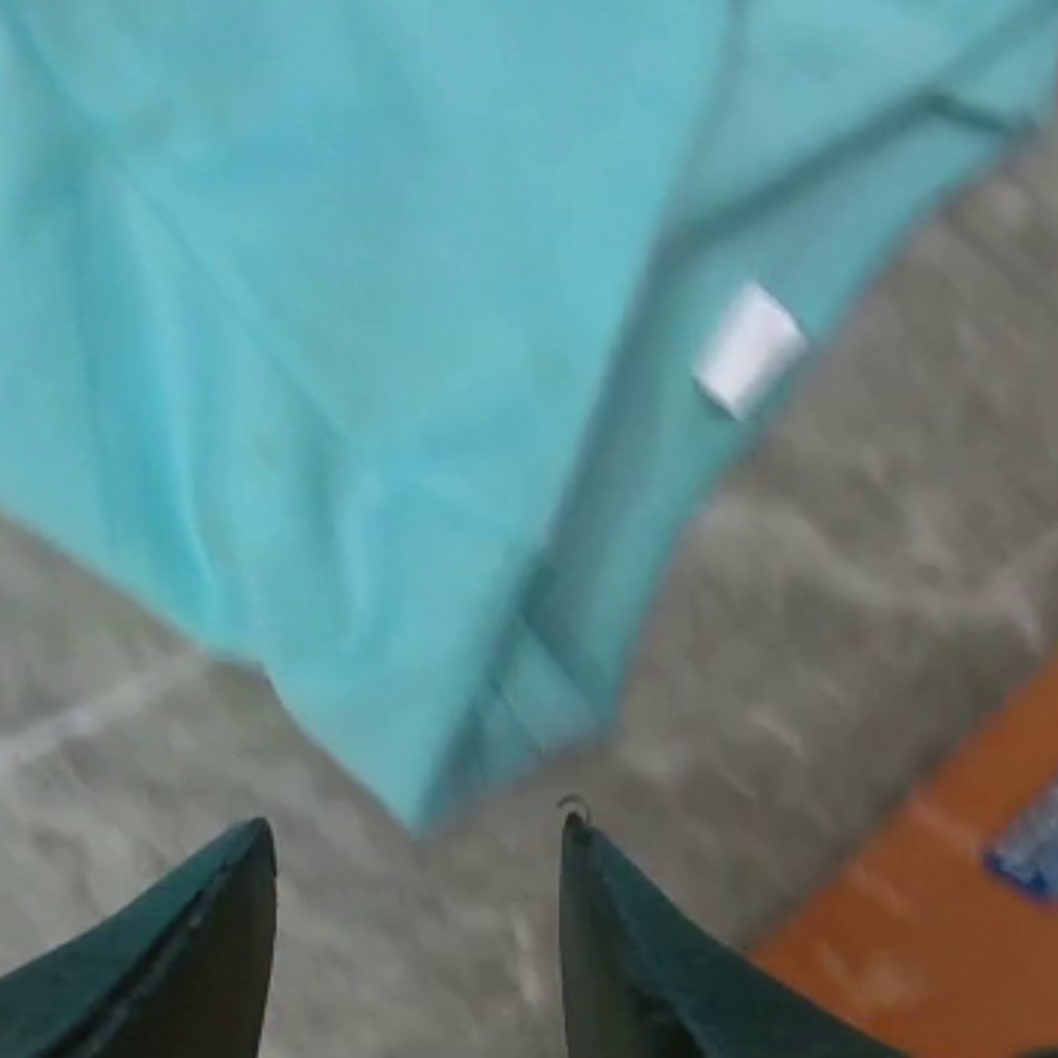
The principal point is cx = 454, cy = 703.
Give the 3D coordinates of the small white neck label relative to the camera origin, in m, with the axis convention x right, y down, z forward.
0.070, -0.082, 0.268
